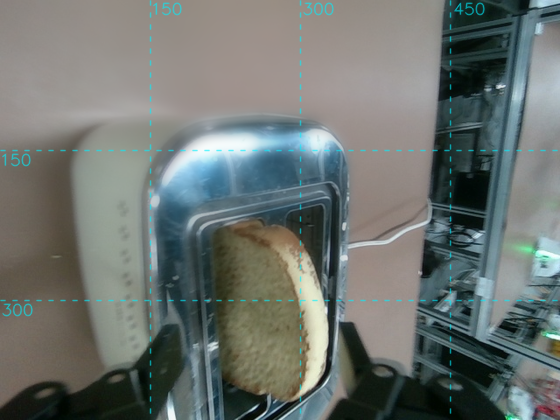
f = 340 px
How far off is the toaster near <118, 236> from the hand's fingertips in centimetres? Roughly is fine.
Roughly 9 cm.

